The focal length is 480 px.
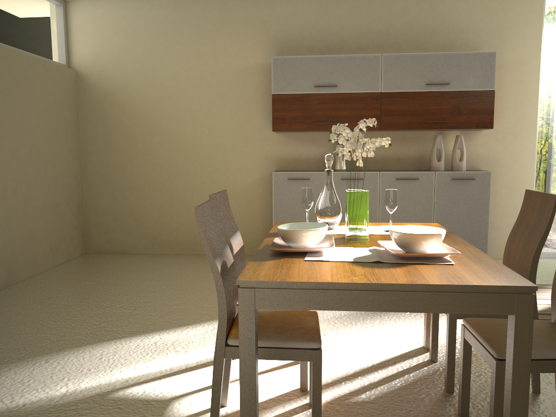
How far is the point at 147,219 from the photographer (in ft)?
19.1

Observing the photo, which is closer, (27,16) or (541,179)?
(27,16)

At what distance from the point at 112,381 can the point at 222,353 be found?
0.98 m

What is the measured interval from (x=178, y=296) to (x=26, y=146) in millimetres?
2191

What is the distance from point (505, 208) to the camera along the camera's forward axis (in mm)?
5419

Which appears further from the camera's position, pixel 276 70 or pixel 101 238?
pixel 101 238

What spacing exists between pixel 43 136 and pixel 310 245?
400 cm

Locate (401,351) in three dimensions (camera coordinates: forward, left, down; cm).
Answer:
(298, -76, 89)

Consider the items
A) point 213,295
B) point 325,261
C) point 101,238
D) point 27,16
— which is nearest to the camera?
point 325,261

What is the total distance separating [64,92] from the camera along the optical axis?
542 centimetres

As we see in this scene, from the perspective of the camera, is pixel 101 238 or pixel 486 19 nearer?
pixel 486 19

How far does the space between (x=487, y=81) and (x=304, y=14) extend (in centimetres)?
210

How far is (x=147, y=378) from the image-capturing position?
2.64 meters

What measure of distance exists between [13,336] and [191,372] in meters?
1.42

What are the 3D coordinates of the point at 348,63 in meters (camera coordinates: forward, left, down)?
(5.07, -0.74, -1.52)

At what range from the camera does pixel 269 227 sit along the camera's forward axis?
5.70 metres

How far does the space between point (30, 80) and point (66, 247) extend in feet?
6.11

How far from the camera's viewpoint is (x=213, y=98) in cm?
558

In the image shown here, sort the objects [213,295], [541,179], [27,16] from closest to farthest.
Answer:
[213,295] → [27,16] → [541,179]

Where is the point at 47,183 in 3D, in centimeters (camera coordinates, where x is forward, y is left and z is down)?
(510, 244, -27)

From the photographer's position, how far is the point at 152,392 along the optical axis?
2.49 m

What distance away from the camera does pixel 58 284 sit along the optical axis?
4.56 metres

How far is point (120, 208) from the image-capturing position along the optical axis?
585cm
